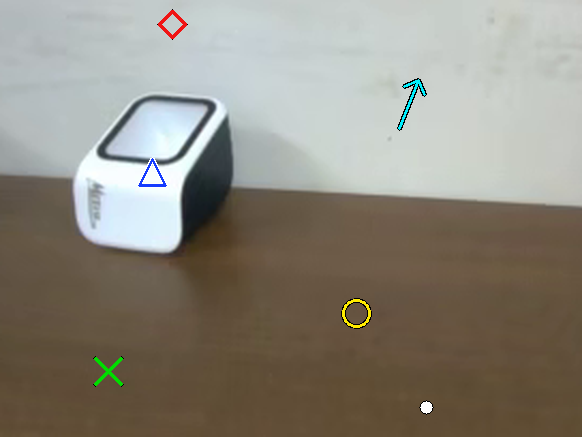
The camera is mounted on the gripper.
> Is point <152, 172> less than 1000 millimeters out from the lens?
yes
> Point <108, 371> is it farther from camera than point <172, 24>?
no
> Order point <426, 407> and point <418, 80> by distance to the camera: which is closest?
point <426, 407>
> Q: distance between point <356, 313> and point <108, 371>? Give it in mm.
156
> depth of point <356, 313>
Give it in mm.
458
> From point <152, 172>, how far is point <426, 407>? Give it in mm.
279
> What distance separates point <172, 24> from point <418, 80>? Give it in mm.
214
